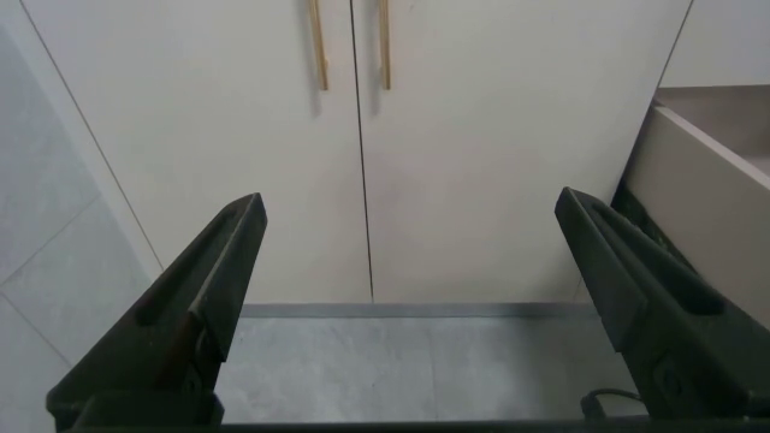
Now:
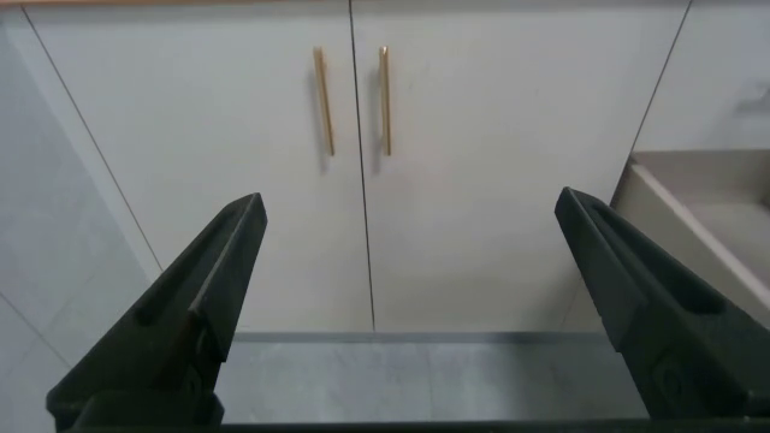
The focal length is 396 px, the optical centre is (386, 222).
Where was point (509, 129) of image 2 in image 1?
[522, 61]
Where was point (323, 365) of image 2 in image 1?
[318, 341]
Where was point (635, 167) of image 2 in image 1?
[661, 109]
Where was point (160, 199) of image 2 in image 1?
[138, 147]
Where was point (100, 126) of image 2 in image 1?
[69, 59]
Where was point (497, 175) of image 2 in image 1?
[507, 117]
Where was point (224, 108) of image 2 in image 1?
[205, 36]
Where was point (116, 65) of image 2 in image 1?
out of view
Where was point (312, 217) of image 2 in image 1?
[304, 168]
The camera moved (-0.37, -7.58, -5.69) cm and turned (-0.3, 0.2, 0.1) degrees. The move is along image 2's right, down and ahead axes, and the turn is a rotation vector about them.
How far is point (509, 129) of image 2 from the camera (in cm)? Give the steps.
Same point in image 1: (522, 61)
Lens distortion: small
Corrected for the turn = (522, 61) rotated by (0.3, -0.2, -0.1) degrees = (520, 59)
Parallax in y = 59 - 129 = -70 px
Pixels from centre = 59 - 222 = -163 px
Depth = (focal length * move down - pixels from centre * move ahead) / parallax = (396 * (-7.58) - (-163) * (-5.69)) / (-70) = (-3001.68 - 927.47) / (-70) = -3929.15 / (-70) = 56.1 cm
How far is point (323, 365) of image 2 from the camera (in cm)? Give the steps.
Same point in image 1: (318, 341)
Lens distortion: small
Corrected for the turn = (318, 341) rotated by (0.3, -0.2, -0.1) degrees = (317, 339)
Parallax in y = 339 - 365 = -26 px
Pixels from centre = 339 - 222 = 117 px
Depth = (focal length * move down - pixels from centre * move ahead) / parallax = (396 * (-7.58) - 117 * (-5.69)) / (-26) = (-3001.68 - (-665.73)) / (-26) = -2335.95 / (-26) = 89.8 cm
